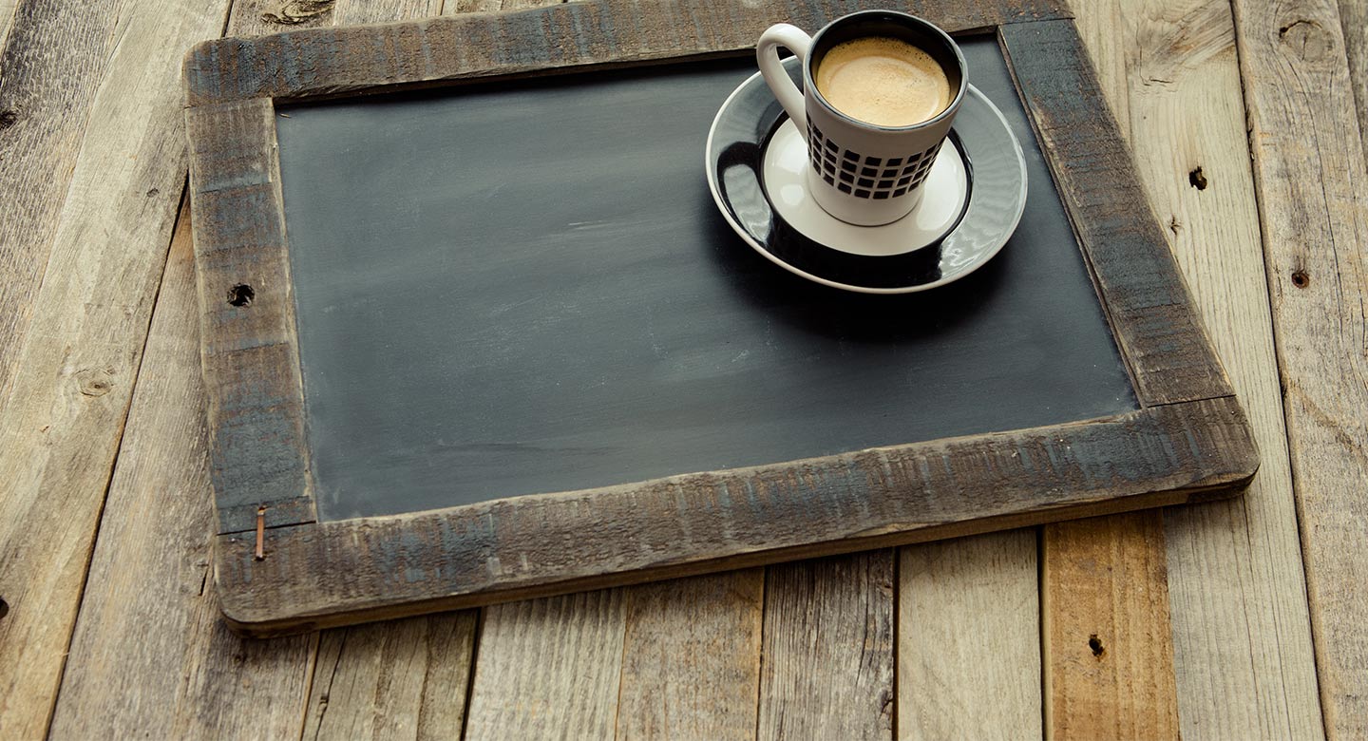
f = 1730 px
Checking: how far is the saucer near (864, 252) from my camera right now in meters? Round it. Answer: 0.66 m.
What distance is the espresso cup near (864, 109) from the camera at in meters? Round it. Answer: 0.63 m.
Depth estimate for the surface at (734, 75), please. Answer in meters. Round it. Answer: 0.72 m.
